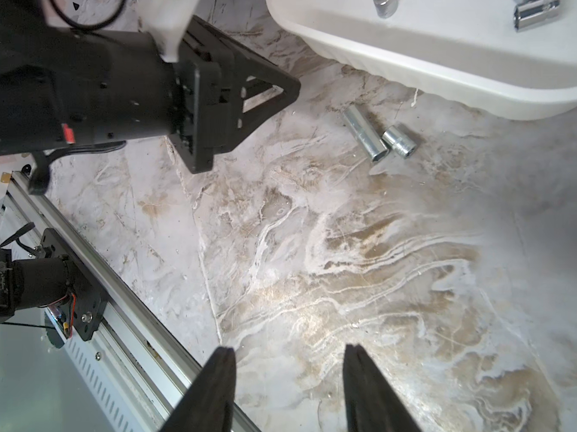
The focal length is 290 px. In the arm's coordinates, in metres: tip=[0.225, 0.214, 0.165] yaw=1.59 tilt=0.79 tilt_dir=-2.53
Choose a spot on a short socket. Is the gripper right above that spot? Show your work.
Short socket: at (386, 2)
Going straight down, the gripper lands at: (388, 297)
Error right in the image ≈ 0.015 m
Error up in the image ≈ 0.216 m
Image right, in the arm's axes = (cos(yaw), sin(yaw)) = (cos(1.59), sin(1.59)) = (-0.019, 1.000)
Image up, in the arm's axes = (-sin(yaw), cos(yaw)) = (-1.000, -0.019)
Move = error right * image right + error up * image up = 0.015 * (-0.019, 1.000) + 0.216 * (-1.000, -0.019) = (-0.216, 0.011) m
Target = tip + move = (0.225, 0.214) + (-0.216, 0.011) = (0.009, 0.225) m
Distance to move = sqrt((-0.216)^2 + 0.011^2) = 0.216 m
Lined up (within 0.02 m)? 0.216 >= 0.02, so no
